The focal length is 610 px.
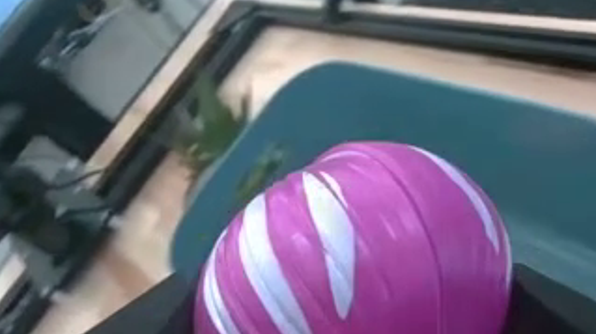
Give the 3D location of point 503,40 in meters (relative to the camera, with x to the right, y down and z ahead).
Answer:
(0.163, -0.101, 0.488)

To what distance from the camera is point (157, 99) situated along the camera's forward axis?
80.7cm

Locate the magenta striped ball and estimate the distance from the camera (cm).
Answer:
(352,295), 7.9 cm

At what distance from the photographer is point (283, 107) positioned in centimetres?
44.3

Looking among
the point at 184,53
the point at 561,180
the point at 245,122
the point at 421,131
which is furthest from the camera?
the point at 184,53

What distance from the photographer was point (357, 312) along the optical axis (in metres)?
0.08

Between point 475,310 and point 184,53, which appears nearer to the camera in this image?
point 475,310

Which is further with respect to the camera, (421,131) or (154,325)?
(421,131)

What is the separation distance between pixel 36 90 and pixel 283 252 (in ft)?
3.42

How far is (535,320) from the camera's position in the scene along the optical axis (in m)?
0.09

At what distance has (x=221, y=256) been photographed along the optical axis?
0.09 meters

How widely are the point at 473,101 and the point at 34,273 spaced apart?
574 millimetres

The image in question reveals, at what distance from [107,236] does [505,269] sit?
67.0 centimetres

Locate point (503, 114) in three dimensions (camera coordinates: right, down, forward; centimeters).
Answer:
(10.9, -2.8, 32.5)

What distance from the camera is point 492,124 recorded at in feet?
1.11

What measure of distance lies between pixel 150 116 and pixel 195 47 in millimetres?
116

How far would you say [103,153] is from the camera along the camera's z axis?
2.771ft

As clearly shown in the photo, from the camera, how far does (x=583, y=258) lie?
0.35 m
